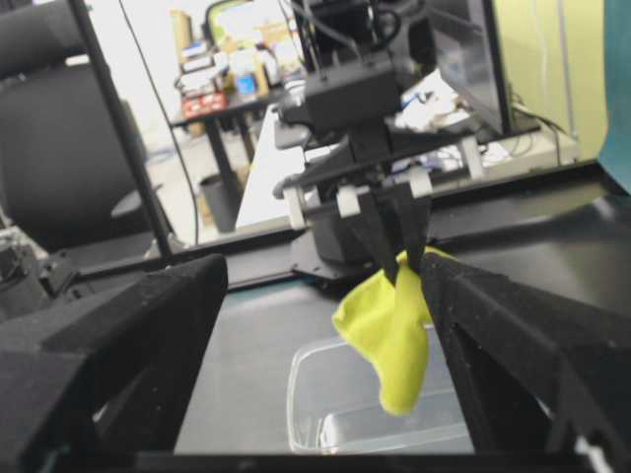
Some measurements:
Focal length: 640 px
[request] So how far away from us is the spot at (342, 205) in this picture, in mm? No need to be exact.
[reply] 473
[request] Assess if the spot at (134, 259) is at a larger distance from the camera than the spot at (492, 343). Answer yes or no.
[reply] Yes
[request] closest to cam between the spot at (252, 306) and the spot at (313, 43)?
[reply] spot at (313, 43)
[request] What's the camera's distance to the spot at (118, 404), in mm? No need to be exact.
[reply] 118
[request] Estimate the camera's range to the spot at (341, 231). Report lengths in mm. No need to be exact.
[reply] 775
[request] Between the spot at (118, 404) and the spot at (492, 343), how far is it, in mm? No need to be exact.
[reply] 72
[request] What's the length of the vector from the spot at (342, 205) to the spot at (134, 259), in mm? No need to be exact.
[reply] 642
